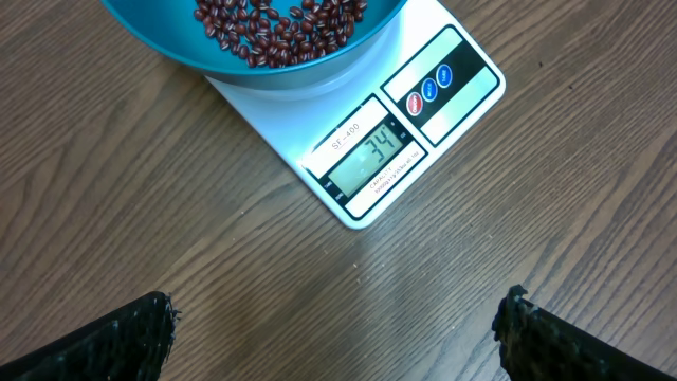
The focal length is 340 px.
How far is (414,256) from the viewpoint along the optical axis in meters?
0.240

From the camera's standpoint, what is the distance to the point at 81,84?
24.9cm

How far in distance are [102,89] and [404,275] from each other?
0.257 meters

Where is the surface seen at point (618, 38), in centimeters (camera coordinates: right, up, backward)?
(21.0, 11.6, -25.6)

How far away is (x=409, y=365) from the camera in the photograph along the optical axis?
9.20 inches

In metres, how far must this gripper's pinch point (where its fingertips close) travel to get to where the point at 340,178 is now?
0.138

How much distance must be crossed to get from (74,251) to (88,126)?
89 millimetres

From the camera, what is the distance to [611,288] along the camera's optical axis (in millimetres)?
240

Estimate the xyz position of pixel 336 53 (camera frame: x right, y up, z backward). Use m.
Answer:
(-0.002, 0.059, -0.147)

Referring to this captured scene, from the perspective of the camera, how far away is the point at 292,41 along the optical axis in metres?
0.208

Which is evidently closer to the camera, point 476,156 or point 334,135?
point 334,135

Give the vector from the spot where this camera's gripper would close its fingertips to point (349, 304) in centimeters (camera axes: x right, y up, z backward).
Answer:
(0.7, -4.4, -14.1)

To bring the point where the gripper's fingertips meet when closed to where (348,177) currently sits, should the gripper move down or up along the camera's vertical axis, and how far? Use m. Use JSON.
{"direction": "up", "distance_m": 0.043}

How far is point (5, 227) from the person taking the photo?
0.785ft

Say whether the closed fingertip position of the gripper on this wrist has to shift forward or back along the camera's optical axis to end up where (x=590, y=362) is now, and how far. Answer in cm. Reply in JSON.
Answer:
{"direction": "back", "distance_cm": 3.1}

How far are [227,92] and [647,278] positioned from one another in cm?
31.8

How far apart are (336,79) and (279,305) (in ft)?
0.511

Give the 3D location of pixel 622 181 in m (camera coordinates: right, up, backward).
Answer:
(0.205, 0.007, -0.247)

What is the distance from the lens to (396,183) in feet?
0.752

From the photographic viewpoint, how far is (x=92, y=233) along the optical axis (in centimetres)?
23.9

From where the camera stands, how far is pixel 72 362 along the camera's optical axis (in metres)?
0.063

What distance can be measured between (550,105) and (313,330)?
0.773ft

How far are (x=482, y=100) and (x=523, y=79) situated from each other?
0.149 feet
